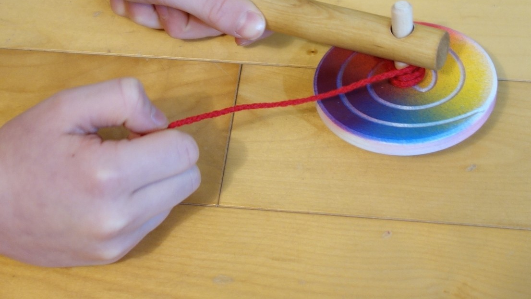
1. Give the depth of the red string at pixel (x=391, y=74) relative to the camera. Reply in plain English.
The photo places the red string at pixel (x=391, y=74) at a depth of 0.414m.
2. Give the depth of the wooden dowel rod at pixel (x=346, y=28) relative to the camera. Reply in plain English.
The photo places the wooden dowel rod at pixel (x=346, y=28) at a depth of 0.405m.
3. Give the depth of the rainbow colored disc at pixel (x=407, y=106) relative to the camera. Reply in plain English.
The photo places the rainbow colored disc at pixel (x=407, y=106) at a depth of 0.417m.
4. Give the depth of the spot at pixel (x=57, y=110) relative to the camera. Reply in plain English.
The photo places the spot at pixel (x=57, y=110) at a depth of 0.388m.
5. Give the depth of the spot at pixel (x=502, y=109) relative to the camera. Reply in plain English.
The photo places the spot at pixel (x=502, y=109) at a depth of 0.426m.
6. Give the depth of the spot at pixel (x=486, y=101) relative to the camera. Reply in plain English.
The photo places the spot at pixel (x=486, y=101) at a depth of 0.412m.
